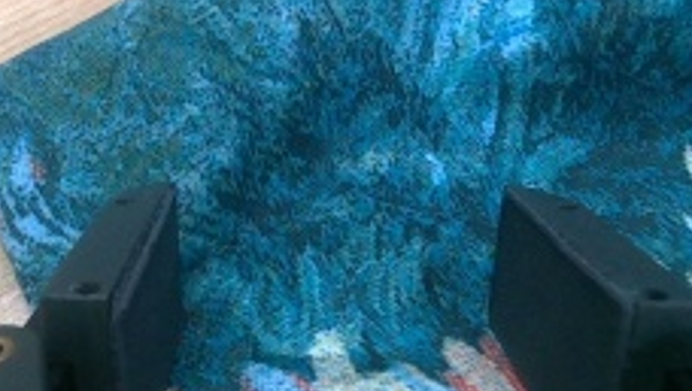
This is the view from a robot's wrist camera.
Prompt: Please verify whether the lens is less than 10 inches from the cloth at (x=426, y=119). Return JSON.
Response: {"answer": true}

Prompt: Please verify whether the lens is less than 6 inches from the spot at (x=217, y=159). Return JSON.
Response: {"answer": true}

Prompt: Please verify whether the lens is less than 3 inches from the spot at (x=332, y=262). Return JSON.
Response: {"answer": false}

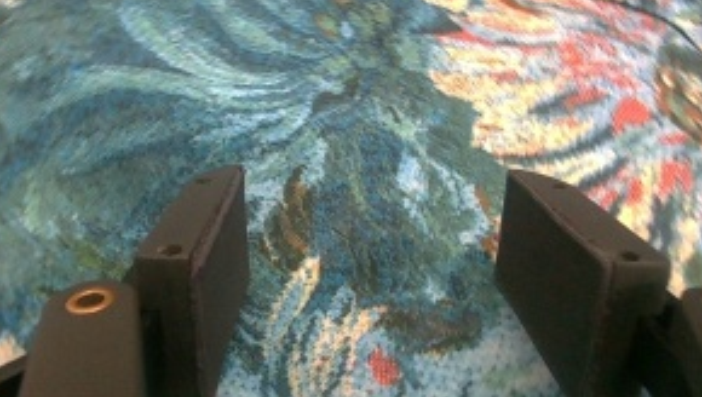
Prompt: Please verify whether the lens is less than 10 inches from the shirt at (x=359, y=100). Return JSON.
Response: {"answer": true}

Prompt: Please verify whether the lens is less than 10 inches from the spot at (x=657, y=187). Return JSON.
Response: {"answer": true}

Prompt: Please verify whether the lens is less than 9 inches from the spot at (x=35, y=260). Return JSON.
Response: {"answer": true}

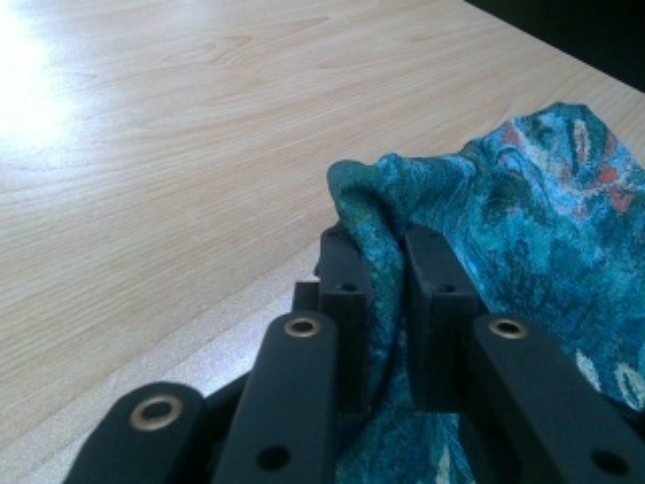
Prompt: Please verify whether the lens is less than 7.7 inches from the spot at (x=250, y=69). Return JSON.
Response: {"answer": false}

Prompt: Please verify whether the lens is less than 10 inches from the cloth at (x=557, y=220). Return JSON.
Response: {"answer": true}

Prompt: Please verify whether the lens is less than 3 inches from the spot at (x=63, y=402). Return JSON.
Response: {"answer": false}

